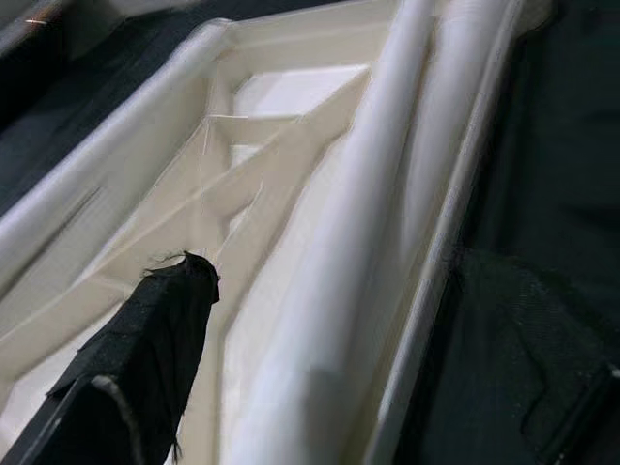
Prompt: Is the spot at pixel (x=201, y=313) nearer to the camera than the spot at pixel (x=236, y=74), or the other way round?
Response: The spot at pixel (x=201, y=313)

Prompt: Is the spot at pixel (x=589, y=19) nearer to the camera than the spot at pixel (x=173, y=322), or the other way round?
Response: The spot at pixel (x=173, y=322)

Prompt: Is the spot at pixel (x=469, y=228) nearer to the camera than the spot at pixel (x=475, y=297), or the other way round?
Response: The spot at pixel (x=475, y=297)

